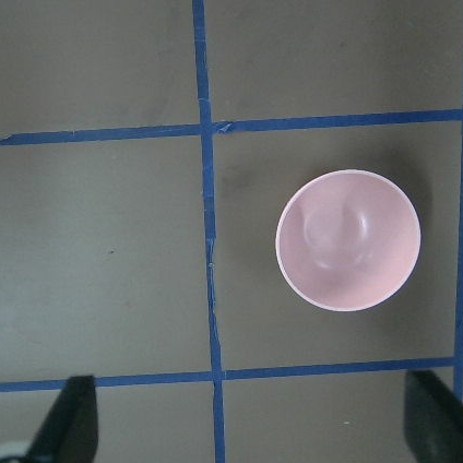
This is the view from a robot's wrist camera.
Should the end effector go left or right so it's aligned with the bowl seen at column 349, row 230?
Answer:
right
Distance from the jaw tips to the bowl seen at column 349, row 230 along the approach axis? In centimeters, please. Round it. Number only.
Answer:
30
